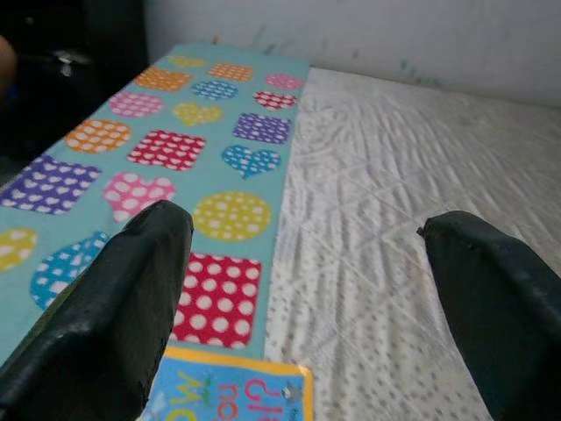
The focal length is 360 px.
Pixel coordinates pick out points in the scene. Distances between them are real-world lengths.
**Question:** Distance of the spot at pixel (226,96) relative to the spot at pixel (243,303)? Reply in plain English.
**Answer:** ~70.6cm

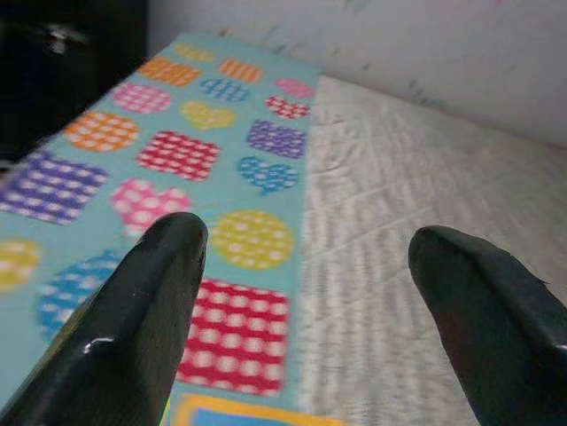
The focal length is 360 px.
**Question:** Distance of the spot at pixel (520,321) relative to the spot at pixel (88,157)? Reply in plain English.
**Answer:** ~70.3cm

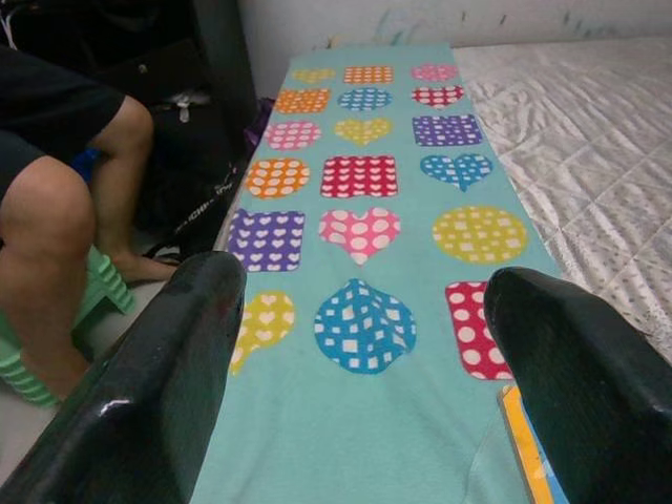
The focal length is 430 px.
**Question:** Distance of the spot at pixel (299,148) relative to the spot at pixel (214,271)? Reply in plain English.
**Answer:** ~81.3cm

